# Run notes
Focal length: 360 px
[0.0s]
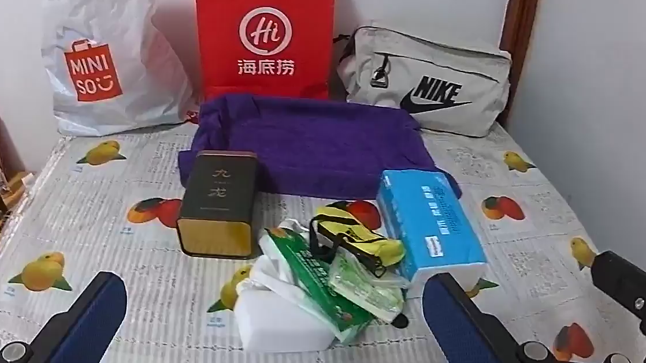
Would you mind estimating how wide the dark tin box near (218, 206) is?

Approximately 0.077 metres.

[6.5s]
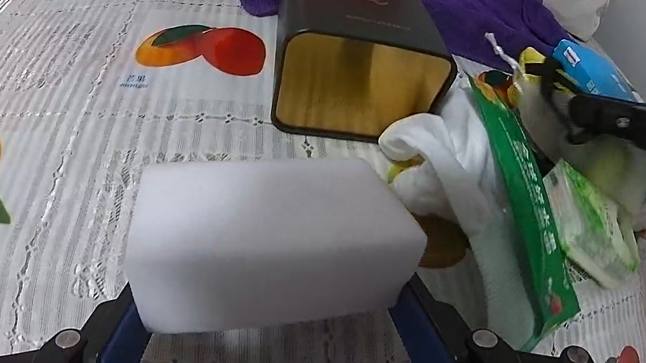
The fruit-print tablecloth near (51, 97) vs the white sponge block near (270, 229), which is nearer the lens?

The white sponge block.

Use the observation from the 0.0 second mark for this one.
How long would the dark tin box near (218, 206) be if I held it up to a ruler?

Approximately 0.130 metres.

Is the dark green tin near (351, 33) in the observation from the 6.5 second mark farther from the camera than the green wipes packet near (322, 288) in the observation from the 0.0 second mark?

No.

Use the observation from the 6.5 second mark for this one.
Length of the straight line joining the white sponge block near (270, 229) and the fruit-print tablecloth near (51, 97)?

Approximately 0.169 metres.

